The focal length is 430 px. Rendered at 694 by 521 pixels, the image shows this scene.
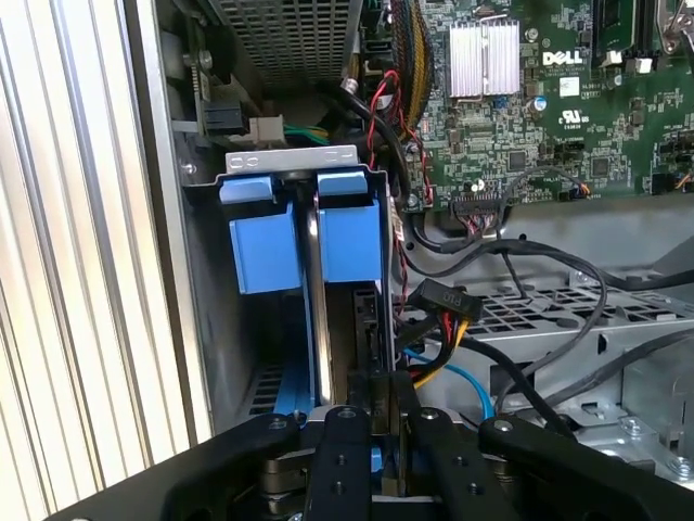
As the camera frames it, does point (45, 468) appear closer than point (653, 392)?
No

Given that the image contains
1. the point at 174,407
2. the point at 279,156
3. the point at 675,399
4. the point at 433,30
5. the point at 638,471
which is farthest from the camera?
the point at 174,407

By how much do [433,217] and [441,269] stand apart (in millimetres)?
38

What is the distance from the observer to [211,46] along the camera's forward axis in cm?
16.2

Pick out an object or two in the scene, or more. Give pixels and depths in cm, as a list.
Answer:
- disk (368, 337): 16.4 cm
- green motherboard (541, 118): 28.1 cm
- metal drive cage (292, 163): 14.4 cm

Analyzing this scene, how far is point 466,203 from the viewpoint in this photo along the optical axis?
282 millimetres

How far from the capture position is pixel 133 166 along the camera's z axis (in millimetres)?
296

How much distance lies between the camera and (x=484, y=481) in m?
0.08

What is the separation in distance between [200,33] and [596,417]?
9.99 inches

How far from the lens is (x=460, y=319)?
0.498 feet

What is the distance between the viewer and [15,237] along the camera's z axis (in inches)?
11.84

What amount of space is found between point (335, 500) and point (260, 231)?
0.09 m

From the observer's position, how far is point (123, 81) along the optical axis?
0.936ft

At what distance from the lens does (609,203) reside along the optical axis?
0.31 m

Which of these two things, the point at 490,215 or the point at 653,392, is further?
the point at 490,215

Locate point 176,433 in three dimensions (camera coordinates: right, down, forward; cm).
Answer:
(-13.4, 13.1, 33.3)

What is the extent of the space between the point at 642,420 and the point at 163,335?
1.006 ft

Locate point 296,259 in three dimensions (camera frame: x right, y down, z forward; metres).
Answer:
(-0.018, -0.002, 0.151)
